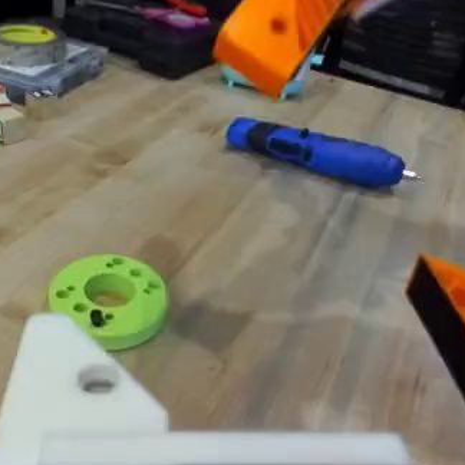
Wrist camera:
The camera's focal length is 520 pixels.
**how long is the blue screwdriver
(A) 9.0 inches (B) 5.5 inches (C) 14.7 inches (D) 24.0 inches**
(A)

**How far does the plain white holder lie from the point of view of this shot?
(A) 8.3 inches (B) 0.9 inches (C) 4.0 inches (D) 1.9 inches**
(C)

**Do you know how wide the blue screwdriver is?
(A) 1.7 inches (B) 2.6 inches**
(A)

**Measure the blue screwdriver at (316, 151) to the plain white holder at (76, 409), straight line.
(A) 33.0 inches (B) 21.2 inches**
(B)

**How far off is the blue screwdriver from whoever took this picture?
(A) 23.1 inches (B) 14.5 inches**
(A)

